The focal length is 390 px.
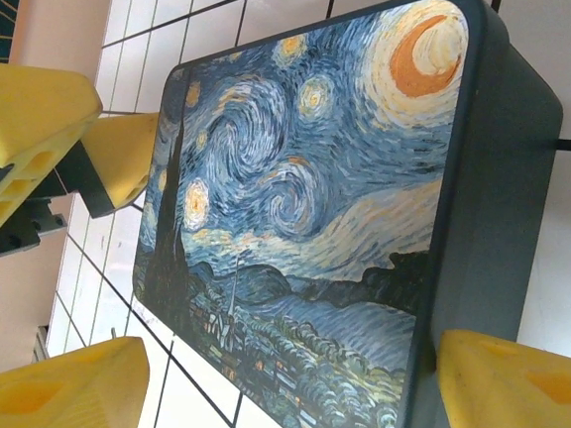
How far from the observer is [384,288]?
0.320 feet

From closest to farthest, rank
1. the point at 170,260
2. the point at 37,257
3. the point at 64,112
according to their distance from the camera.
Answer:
the point at 64,112, the point at 170,260, the point at 37,257

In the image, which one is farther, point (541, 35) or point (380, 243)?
point (541, 35)

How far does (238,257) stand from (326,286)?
44 mm

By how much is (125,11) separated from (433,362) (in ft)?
1.98

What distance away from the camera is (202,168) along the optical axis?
0.560 ft

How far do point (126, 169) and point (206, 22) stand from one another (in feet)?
0.62

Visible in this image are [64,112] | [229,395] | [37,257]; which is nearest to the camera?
[64,112]

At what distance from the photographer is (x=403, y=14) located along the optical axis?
0.331ft

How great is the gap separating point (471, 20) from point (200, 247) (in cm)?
12.4

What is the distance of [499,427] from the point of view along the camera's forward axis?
0.07 m

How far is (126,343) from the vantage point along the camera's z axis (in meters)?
0.09

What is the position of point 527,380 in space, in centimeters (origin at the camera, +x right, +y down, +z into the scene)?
(4.2, 2.9, 6.7)

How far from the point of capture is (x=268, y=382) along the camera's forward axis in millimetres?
126

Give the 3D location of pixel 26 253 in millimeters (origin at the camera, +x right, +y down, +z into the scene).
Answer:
(-436, 66, 648)

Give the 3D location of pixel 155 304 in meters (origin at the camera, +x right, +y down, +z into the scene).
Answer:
(-0.065, 0.045, 0.193)

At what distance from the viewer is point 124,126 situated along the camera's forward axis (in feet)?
0.75

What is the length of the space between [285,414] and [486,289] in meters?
0.07

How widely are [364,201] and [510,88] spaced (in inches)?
1.81

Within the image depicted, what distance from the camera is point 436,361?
9.4cm

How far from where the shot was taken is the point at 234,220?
0.15 meters

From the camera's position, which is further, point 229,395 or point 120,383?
point 229,395

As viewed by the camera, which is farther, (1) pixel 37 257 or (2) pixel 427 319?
(1) pixel 37 257
